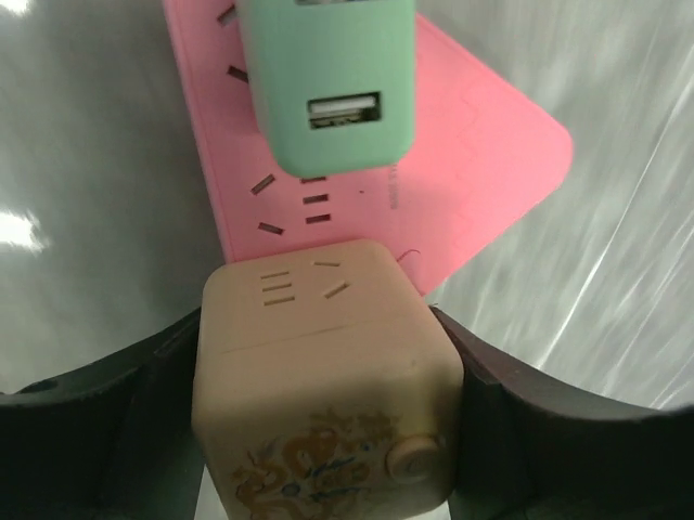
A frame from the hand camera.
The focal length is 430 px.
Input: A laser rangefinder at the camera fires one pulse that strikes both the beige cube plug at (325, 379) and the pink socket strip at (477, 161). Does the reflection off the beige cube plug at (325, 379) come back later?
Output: no
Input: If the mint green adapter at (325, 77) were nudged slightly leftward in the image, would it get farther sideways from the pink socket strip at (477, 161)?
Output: yes
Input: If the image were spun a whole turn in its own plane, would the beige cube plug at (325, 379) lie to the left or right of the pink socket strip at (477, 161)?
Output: left
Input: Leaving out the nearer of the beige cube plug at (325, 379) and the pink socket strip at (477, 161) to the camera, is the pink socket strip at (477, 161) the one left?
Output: yes
